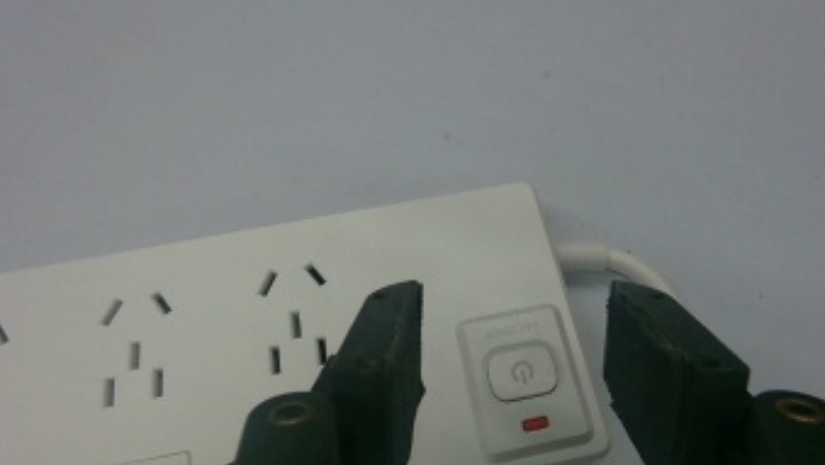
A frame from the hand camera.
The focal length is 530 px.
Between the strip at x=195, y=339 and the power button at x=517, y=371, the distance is 8.9 centimeters.
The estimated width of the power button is 1.8 centimeters.
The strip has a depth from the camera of 14.7 centimeters.
